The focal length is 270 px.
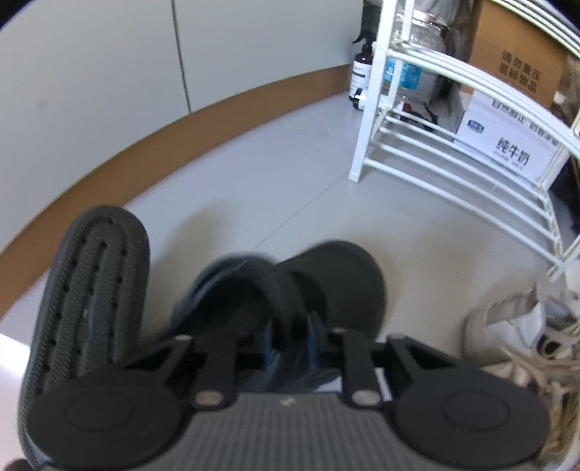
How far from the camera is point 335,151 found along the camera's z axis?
0.452 m

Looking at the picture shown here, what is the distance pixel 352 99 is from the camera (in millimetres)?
565

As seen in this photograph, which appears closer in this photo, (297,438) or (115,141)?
(297,438)

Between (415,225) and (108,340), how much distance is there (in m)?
0.397

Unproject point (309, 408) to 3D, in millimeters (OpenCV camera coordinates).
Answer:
(5, 36, 57)

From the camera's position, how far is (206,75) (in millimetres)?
330

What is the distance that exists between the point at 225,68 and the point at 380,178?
1.024 feet

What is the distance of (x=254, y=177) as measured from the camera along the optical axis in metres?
0.406

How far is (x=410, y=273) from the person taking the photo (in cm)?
31.1

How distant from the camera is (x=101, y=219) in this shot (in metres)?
0.215

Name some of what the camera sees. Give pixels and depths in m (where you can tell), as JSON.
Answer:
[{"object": "grey floor", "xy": [275, 174], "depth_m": 0.411}, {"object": "dark clog", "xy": [326, 286]}]

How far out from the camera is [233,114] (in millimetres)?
428

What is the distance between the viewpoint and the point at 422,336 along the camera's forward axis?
26.4cm

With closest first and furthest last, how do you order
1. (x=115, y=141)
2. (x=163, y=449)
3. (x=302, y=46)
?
(x=163, y=449)
(x=115, y=141)
(x=302, y=46)

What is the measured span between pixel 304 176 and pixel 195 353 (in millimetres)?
365

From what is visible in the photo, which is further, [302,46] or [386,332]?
[302,46]

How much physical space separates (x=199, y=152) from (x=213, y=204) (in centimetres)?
12.9

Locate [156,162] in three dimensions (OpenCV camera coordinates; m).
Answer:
(-0.210, -0.148, 0.371)
